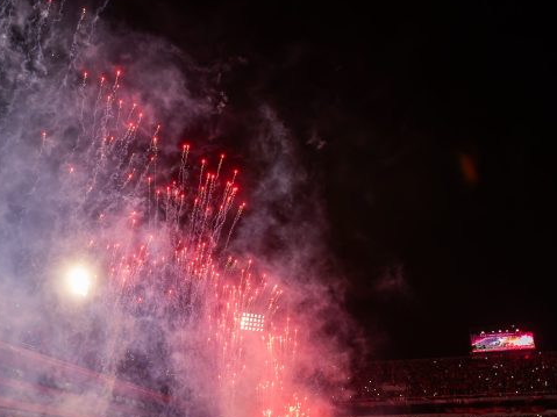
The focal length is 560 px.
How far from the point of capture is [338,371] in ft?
202

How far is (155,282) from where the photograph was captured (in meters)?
31.9

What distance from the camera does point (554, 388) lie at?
56.6 meters

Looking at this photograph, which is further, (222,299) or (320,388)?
(320,388)

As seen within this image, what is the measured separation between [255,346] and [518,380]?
3026 centimetres

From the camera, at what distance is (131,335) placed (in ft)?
133

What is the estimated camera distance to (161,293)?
33418 mm

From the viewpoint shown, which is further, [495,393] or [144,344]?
[495,393]

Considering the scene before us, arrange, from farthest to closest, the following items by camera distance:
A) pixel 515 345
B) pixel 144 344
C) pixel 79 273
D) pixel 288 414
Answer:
pixel 515 345 > pixel 288 414 > pixel 144 344 > pixel 79 273

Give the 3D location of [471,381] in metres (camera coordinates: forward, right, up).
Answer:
(59.70, 20.18, -18.31)

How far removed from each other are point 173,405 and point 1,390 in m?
17.1

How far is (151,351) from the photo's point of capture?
41939mm

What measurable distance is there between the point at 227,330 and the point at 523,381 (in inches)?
1396

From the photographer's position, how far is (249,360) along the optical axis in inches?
1746

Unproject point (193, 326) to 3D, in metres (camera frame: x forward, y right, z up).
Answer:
(37.71, -5.89, -8.22)

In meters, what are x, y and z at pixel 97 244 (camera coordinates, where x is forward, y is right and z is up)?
(28.36, -9.53, -1.90)

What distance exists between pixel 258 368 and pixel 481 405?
27279 millimetres

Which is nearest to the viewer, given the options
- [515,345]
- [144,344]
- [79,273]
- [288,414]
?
[79,273]

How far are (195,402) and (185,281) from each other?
1697 centimetres

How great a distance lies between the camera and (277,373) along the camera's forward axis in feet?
153

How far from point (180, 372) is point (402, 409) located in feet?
89.8

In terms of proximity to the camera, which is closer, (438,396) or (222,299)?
(222,299)

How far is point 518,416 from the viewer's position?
184ft
